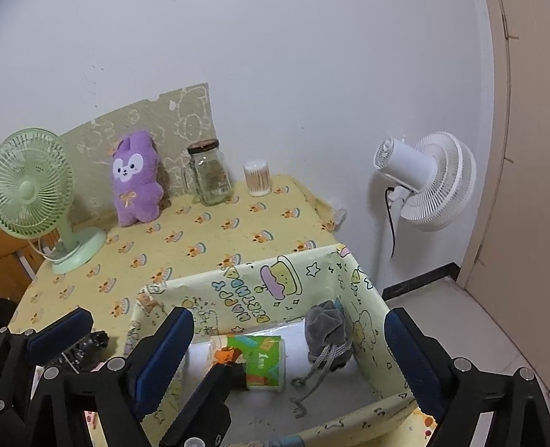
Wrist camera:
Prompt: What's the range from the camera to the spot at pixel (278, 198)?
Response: 56.0 cm

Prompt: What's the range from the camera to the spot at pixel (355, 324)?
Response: 19.8 cm

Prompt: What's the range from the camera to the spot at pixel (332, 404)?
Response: 17.6 cm

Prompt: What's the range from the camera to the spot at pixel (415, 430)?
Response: 13.8 cm

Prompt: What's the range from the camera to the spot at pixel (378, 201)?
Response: 81.7 cm

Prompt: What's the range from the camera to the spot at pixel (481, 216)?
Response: 88.2 cm

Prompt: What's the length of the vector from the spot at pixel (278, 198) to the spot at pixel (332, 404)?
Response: 43.8 cm

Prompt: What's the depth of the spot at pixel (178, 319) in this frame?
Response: 9.7 cm

